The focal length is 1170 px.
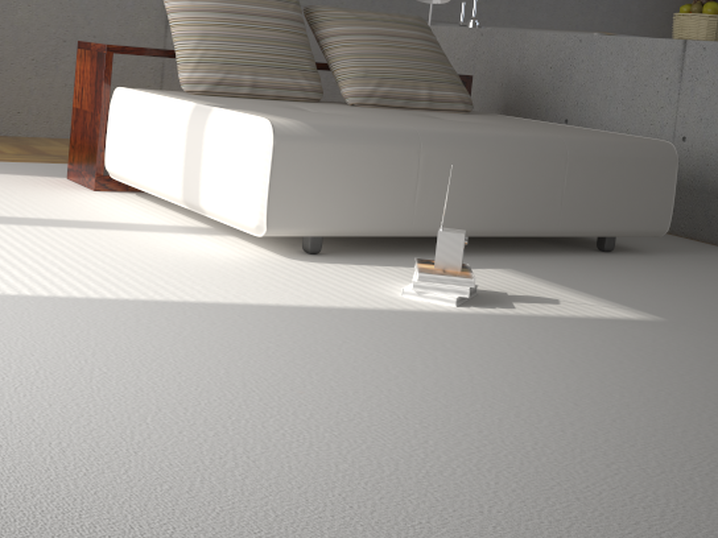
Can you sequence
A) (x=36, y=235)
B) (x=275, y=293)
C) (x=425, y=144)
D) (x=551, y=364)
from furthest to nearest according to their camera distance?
1. (x=425, y=144)
2. (x=36, y=235)
3. (x=275, y=293)
4. (x=551, y=364)

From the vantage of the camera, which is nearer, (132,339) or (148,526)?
(148,526)

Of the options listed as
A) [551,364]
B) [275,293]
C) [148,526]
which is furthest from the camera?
[275,293]

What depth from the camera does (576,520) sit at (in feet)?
7.27

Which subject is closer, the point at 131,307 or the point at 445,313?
the point at 131,307

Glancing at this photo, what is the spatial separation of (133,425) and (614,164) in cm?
330

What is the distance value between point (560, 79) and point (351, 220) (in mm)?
2840

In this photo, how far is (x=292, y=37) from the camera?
5739 mm

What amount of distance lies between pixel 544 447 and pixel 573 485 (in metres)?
0.21

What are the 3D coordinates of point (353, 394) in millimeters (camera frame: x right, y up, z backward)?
(-17, -293, -2801)

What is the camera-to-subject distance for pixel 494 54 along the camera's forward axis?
737 cm

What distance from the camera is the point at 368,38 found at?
19.6ft

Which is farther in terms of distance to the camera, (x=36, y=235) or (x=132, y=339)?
(x=36, y=235)

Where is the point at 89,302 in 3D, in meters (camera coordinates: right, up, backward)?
(-0.79, -0.10, -3.38)

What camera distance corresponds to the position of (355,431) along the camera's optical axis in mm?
2541

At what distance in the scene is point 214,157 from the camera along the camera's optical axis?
456cm

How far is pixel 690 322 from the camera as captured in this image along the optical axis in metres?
4.08

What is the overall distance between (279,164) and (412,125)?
27.8 inches

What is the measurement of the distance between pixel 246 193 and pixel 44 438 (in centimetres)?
218

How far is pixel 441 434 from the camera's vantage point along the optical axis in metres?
2.60

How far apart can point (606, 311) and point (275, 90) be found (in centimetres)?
220

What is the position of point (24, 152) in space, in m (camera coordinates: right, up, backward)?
(-2.01, 0.69, -6.85)

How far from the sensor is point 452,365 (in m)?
3.16
